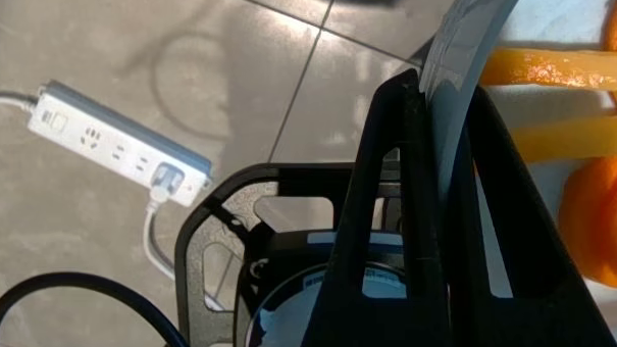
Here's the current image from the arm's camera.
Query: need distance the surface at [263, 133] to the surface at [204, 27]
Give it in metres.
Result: The distance is about 0.143 m.
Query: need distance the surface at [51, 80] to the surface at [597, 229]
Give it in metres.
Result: The distance is about 0.720 m.
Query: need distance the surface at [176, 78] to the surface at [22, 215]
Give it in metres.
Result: The distance is about 0.285 m.
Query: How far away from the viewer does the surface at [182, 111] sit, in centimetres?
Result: 80.4 cm or so.
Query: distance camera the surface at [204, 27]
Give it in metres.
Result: I'd estimate 0.758 m.
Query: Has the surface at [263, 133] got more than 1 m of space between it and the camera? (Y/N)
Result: N
